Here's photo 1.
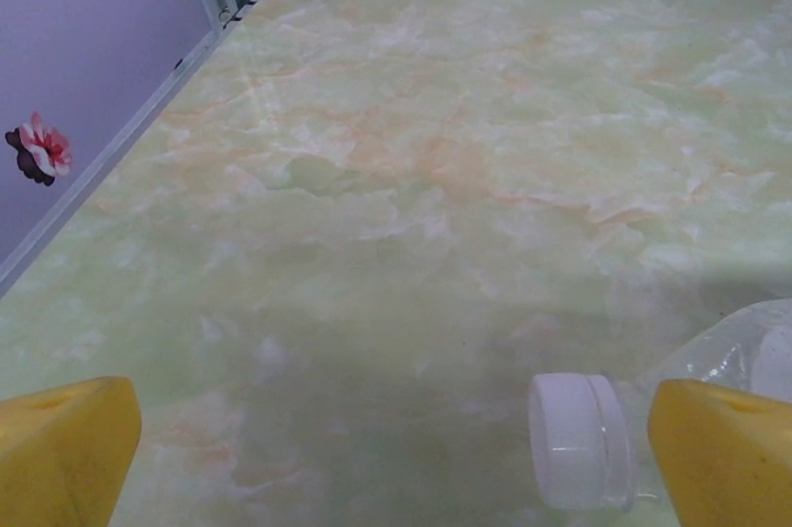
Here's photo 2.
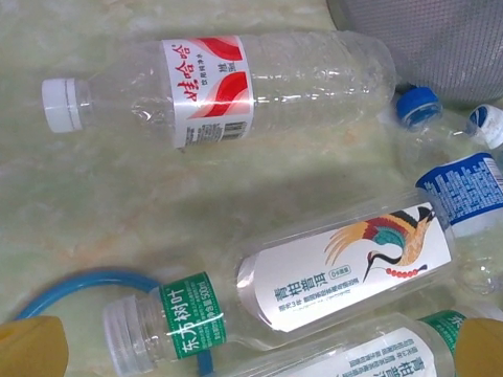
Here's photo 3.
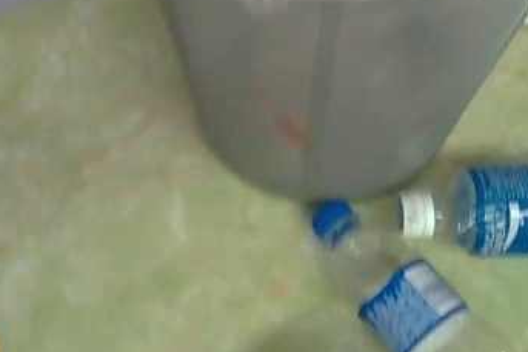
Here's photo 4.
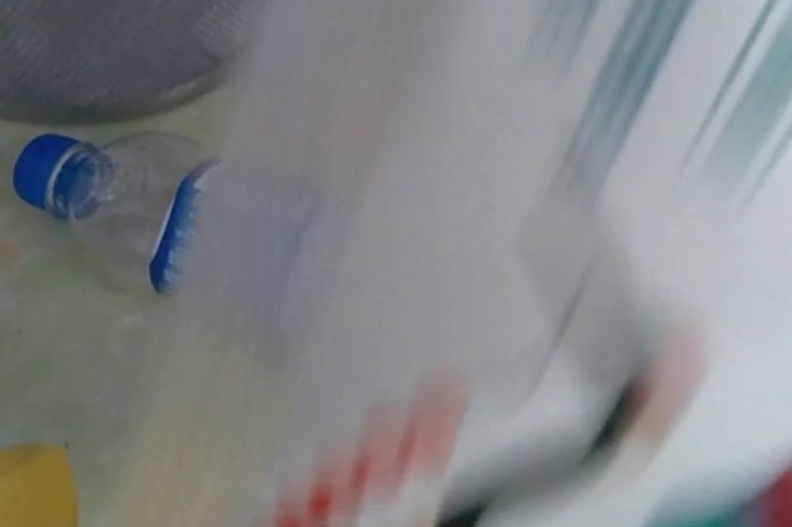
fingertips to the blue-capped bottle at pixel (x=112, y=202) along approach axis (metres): 0.195
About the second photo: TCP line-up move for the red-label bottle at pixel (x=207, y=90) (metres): left: 0.032, up: 0.003
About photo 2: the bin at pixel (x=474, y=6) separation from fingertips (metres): 0.247
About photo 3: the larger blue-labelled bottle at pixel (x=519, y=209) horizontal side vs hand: right
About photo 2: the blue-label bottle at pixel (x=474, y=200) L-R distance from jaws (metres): right: 0.139
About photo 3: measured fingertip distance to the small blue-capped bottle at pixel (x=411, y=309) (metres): 0.282
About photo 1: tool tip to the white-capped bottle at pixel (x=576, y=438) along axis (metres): 0.010
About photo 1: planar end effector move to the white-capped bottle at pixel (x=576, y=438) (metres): right: 0.042, down: 0.031
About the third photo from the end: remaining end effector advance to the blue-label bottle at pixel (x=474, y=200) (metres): 0.162
